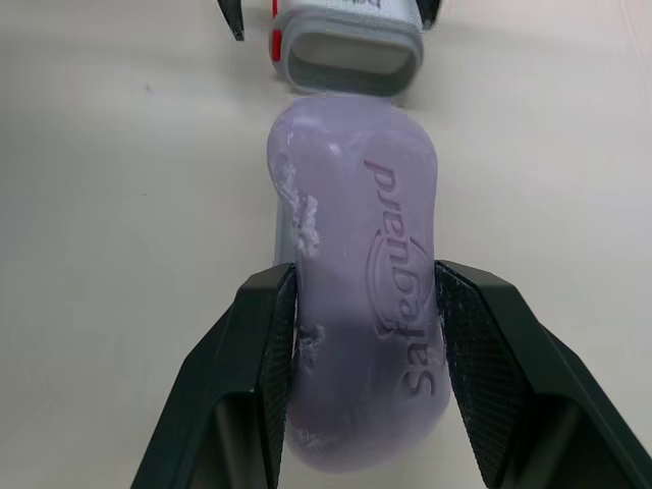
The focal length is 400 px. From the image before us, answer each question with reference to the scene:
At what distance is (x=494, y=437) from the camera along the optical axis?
2.65 inches

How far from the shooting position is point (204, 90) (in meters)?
0.19

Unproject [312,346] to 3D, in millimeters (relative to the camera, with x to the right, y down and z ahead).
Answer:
(-3, 21, 85)

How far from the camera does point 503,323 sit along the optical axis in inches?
2.59

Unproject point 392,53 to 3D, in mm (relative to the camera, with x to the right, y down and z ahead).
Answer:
(28, -85, 175)

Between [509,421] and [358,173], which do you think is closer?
[509,421]

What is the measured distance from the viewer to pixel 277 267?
89 mm

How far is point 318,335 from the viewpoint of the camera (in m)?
0.09

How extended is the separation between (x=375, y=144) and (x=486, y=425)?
62 mm

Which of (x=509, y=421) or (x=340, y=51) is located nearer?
(x=509, y=421)

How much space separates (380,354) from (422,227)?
0.102 ft

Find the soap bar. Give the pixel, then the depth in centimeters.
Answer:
(345,183), 9.0 centimeters

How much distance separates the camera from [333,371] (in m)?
0.08

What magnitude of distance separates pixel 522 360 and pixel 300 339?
43 millimetres

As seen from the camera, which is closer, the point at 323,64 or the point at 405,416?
the point at 405,416

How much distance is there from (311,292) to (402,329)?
0.02 m

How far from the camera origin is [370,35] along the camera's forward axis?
0.17 meters

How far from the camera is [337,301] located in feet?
0.28
